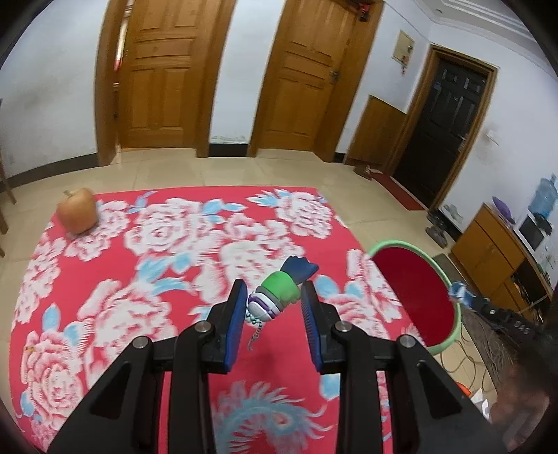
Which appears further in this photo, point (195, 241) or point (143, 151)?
point (143, 151)

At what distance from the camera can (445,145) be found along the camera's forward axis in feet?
5.87

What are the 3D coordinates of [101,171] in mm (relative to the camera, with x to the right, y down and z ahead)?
(-1385, -470, 1225)

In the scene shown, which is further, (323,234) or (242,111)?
(242,111)

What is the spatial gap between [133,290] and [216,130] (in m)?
1.67

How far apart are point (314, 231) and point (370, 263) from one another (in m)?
0.11

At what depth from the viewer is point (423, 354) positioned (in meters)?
0.05

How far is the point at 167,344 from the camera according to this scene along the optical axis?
0.07 m

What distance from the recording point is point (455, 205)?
5.630 feet

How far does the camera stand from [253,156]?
6.154 feet

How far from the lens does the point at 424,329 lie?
1.178ft

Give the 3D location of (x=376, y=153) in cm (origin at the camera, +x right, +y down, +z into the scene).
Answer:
(125.2, -97.4, 237.5)

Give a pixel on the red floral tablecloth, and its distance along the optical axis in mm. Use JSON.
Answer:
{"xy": [115, 279], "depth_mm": 198}

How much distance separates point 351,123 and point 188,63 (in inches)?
67.35

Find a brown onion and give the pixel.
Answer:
(77, 214)

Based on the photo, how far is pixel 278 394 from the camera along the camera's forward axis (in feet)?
0.51

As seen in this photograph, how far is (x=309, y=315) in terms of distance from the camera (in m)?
0.09

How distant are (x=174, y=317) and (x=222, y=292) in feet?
0.20
